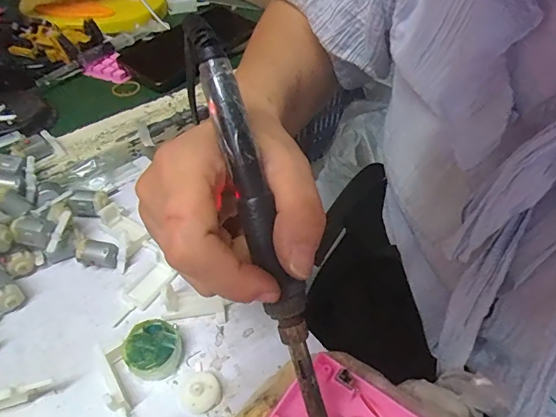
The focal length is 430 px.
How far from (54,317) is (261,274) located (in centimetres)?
19.2

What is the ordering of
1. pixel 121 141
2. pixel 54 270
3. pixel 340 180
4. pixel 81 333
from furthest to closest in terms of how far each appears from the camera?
pixel 340 180 → pixel 121 141 → pixel 54 270 → pixel 81 333

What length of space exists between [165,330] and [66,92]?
0.344 m

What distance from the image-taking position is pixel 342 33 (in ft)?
1.025

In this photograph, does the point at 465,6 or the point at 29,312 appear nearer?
the point at 465,6

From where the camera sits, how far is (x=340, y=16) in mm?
305

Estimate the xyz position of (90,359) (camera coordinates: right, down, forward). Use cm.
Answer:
(-11.6, 9.3, 26.5)

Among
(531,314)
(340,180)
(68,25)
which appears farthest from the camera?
(340,180)

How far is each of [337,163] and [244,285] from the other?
0.550 metres

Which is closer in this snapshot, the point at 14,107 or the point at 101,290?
the point at 101,290

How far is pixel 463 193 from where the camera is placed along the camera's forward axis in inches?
8.90

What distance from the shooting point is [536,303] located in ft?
0.716

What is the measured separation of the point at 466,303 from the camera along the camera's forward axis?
0.237 meters

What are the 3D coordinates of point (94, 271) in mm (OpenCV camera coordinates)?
(-133, 46, 310)

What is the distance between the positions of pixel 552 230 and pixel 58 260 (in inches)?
12.31

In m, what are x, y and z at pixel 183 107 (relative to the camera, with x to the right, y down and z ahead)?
(-0.095, -0.101, 0.428)

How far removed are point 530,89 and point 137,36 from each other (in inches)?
18.91

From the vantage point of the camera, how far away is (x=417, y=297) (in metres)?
0.318

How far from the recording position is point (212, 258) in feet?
0.526

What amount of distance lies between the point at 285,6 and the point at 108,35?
0.274 meters

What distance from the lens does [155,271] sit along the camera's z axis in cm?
30.4

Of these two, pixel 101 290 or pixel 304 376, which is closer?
pixel 304 376

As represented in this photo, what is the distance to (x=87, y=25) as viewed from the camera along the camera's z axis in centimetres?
50.4
